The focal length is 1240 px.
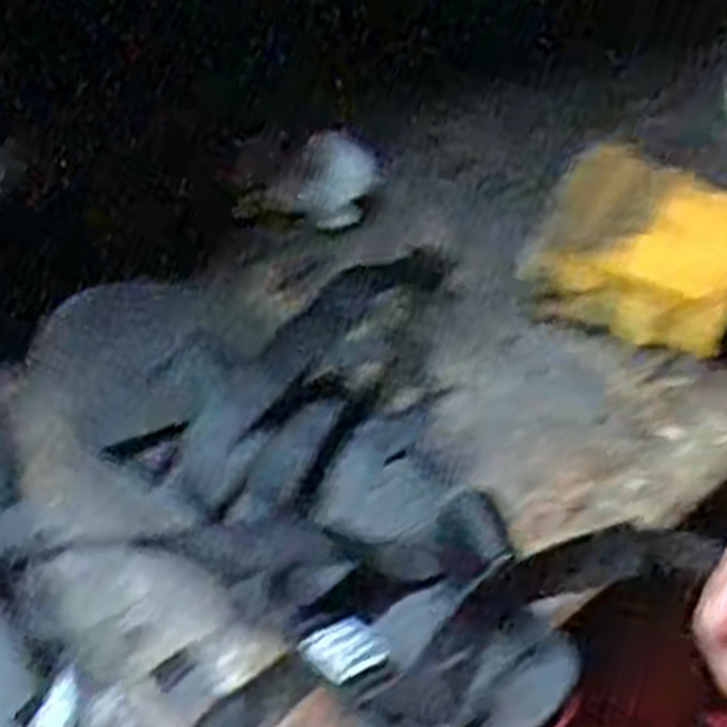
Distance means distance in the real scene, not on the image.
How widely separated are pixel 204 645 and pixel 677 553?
0.18 meters

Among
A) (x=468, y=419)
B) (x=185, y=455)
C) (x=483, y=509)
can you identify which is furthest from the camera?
(x=468, y=419)

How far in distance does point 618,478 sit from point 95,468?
0.22 m

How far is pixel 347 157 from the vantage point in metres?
0.58

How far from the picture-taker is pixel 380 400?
0.51 m

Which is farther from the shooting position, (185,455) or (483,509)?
(185,455)

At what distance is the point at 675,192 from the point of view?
55.2 centimetres

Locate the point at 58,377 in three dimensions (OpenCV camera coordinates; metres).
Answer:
(-0.123, 0.006, 0.494)

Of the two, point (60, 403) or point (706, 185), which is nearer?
point (60, 403)

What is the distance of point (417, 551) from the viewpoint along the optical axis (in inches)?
18.00

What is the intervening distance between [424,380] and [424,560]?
95mm

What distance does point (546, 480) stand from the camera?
0.52 metres

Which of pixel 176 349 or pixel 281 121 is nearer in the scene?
pixel 176 349

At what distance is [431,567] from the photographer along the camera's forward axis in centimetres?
45.6

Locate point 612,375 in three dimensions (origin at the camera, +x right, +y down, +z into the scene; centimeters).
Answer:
(10.9, 0.6, 55.3)

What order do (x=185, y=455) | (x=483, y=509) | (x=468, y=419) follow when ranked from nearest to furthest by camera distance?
1. (x=483, y=509)
2. (x=185, y=455)
3. (x=468, y=419)

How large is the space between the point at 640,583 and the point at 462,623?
0.07 metres

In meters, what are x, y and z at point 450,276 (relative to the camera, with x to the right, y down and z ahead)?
(0.038, -0.038, 0.554)

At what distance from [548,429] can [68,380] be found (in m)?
0.20

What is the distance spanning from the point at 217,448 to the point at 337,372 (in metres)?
0.07

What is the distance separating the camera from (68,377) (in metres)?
0.49

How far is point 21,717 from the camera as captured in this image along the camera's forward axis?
1.353 feet

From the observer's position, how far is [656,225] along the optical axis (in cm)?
54.7
